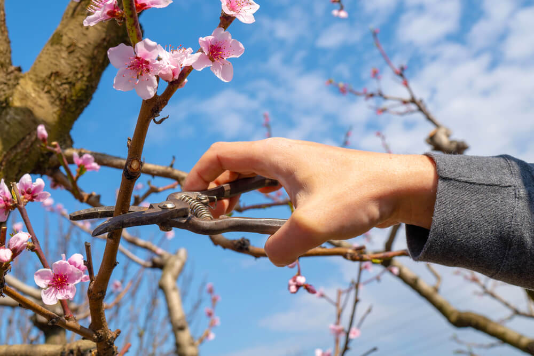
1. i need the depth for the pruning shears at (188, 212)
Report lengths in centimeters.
38.1 cm
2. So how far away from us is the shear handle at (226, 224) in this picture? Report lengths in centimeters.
37.7 cm
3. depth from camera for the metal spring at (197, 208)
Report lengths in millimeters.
406 mm
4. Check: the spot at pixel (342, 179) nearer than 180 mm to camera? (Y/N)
N
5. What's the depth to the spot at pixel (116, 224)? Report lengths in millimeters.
334 mm
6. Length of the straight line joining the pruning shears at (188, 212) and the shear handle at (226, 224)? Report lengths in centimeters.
2.8 cm
